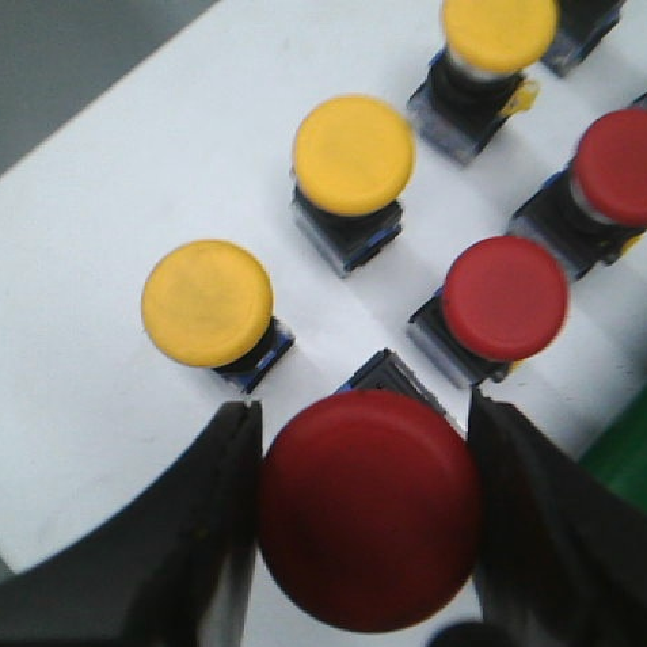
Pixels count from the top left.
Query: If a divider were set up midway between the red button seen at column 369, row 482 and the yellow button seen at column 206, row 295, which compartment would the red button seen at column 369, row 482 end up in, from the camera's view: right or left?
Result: right
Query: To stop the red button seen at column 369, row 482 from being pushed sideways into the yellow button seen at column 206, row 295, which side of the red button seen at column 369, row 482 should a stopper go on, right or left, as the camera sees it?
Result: left
